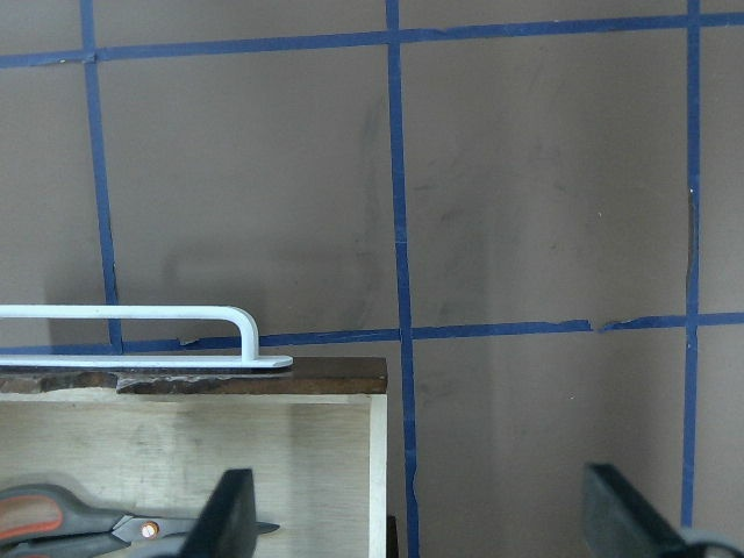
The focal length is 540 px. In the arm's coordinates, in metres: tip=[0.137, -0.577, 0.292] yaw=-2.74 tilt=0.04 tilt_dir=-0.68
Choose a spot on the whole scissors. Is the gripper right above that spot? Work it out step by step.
Whole scissors: pixel (48, 523)
Going straight down, the gripper lands at: (397, 329)
Gap right in the picture ≈ -0.225 m
Gap up in the picture ≈ -0.102 m
Picture right, in the arm's axes = (cos(yaw), sin(yaw)) = (cos(-2.74), sin(-2.74)) = (-0.920, -0.391)
Picture up, in the arm's axes = (-sin(yaw), cos(yaw)) = (0.391, -0.920)
Move = gap right × picture right + gap up × picture up = -0.225 × (-0.920, -0.391) + (-0.102) × (0.391, -0.920) = (0.167, 0.182) m
Goal = tip + move = (0.137, -0.577) + (0.167, 0.182) = (0.304, -0.395) m
Length of the move = √(0.167² + 0.182²) = 0.247 m
Lined up (within 0.02 m)? 0.247 ≥ 0.02, so no
